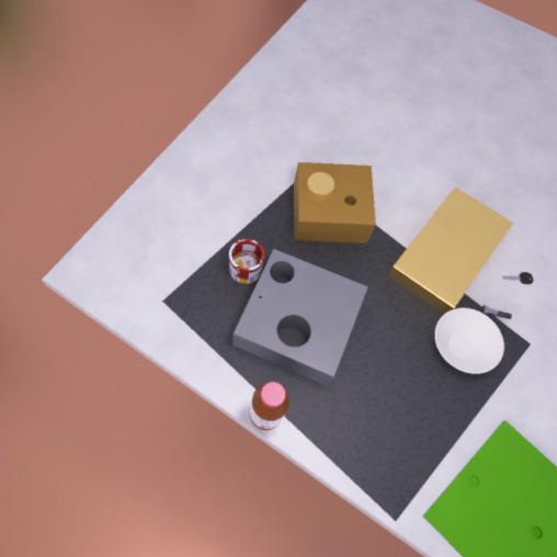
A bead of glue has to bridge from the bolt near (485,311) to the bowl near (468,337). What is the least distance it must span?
Approximately 2.5 cm.
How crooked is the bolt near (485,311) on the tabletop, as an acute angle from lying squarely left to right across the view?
Approximately 14 degrees.
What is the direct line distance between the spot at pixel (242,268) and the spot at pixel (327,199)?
Approximately 18.2 cm.
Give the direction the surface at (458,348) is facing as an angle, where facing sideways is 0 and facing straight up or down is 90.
Approximately 89 degrees.
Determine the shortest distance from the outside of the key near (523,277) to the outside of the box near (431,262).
Approximately 3.7 cm.
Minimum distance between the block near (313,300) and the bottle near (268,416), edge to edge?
Approximately 5.0 cm.
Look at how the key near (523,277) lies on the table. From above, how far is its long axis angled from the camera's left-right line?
Approximately 1 degree.
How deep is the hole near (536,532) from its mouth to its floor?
Approximately 0.7 cm.
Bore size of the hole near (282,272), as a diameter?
Approximately 3.8 cm.
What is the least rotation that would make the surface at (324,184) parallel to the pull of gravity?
Approximately 90 degrees.
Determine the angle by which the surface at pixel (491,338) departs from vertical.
Approximately 45 degrees.
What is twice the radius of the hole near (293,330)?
Approximately 5.1 cm.
